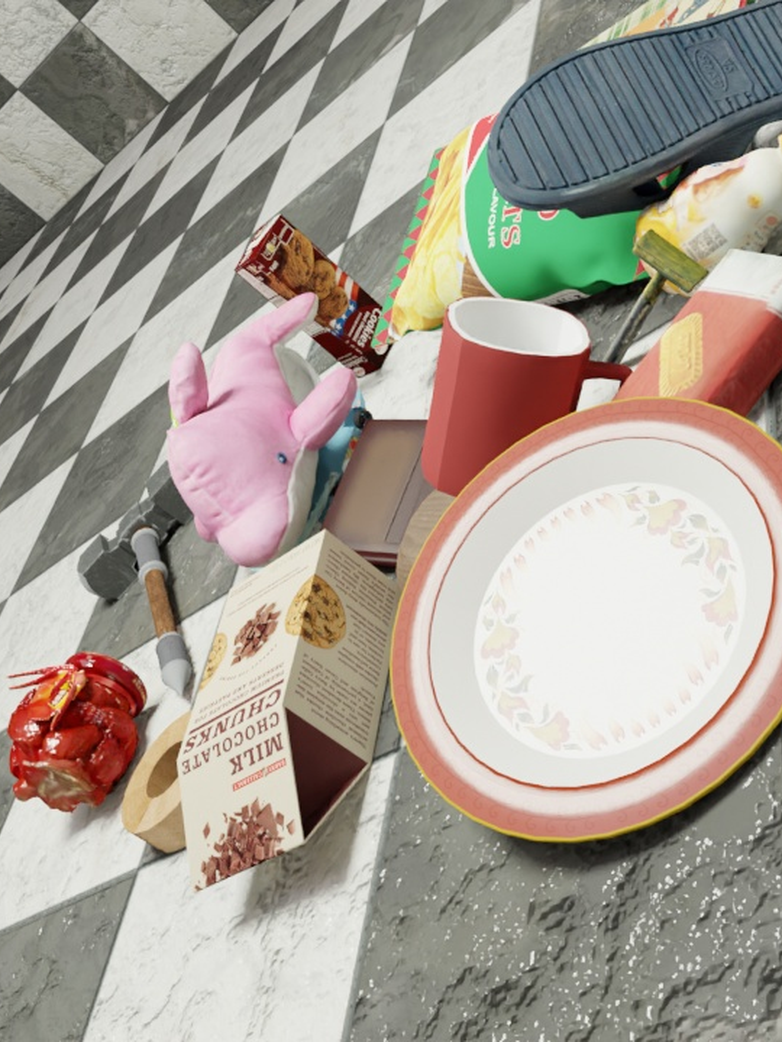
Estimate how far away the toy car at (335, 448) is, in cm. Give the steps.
Endpoints: (364, 399), (307, 517)
Real span ≈ 10.0 cm
Span in pixels = √((364 − 307)² + (517 − 399)²) = 131 px
Focal length ≈ 1330 px
Distance = focal length × real span / span in pixels = 1330 × 10.0 / 131 = 101.5 cm
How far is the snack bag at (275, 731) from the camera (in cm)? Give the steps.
Endpoints: (323, 530), (222, 881)
Real span ≈ 21.8 cm
Span in pixels = √((323 − 222)² + (881 − 530)²) = 365 px
Distance = focal length × real span / span in pixels = 1330 × 21.8 / 365 = 79.4 cm
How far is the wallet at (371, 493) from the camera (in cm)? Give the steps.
Endpoints: (424, 419), (357, 553)
Real span ≈ 10.3 cm
Span in pixels = √((424 − 357)² + (553 − 419)²) = 150 px
Distance = focal length × real span / span in pixels = 1330 × 10.3 / 150 = 91.3 cm
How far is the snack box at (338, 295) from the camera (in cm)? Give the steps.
Endpoints: (251, 237), (385, 355)
Real span ≈ 14.9 cm
Span in pixels = √((385 − 251)² + (355 − 237)²) = 179 px
Distance = focal length × real span / span in pixels = 1330 × 14.9 / 179 = 110.7 cm
